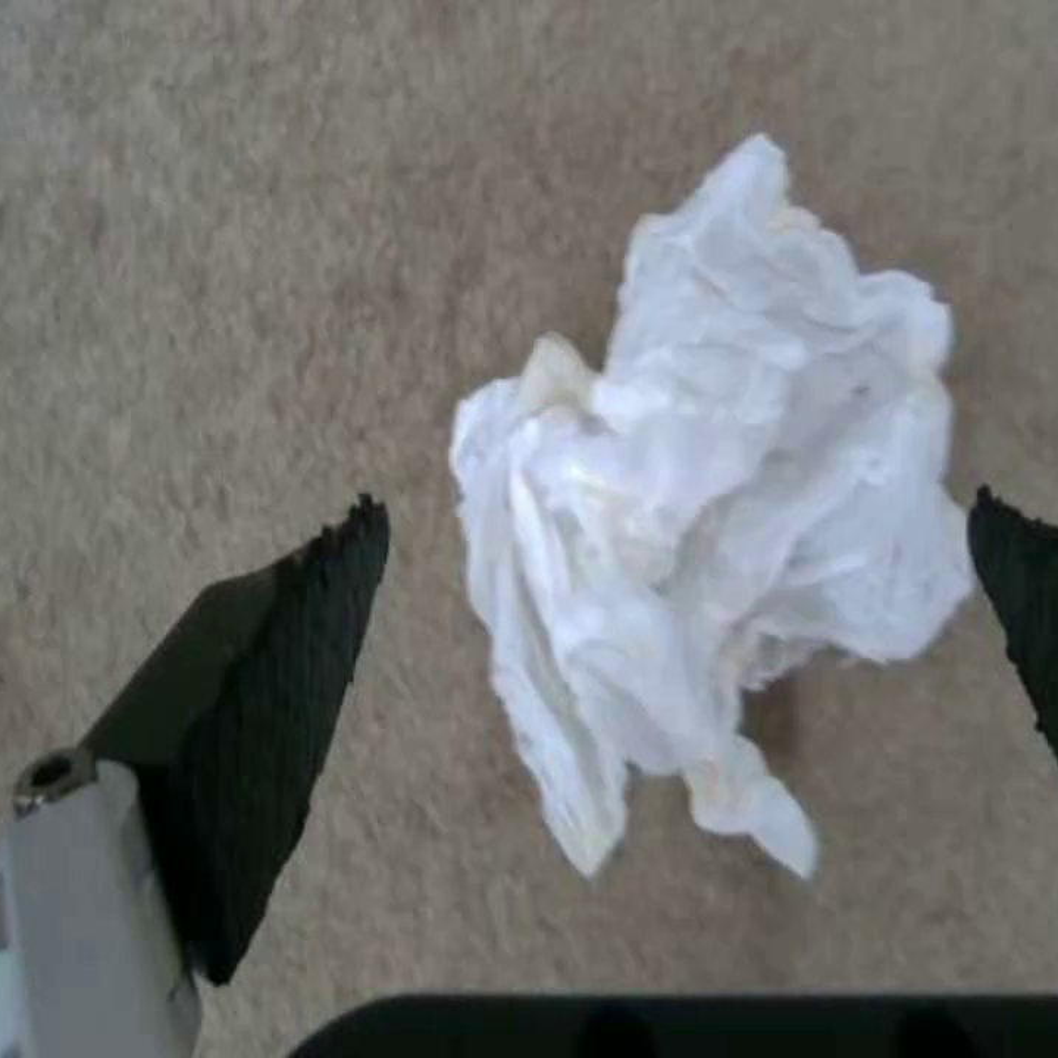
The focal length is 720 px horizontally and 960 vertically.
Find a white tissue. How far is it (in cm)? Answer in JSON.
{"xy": [714, 509], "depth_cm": 15.1}
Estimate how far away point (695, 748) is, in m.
0.14
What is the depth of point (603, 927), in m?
0.16
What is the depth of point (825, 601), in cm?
15.6
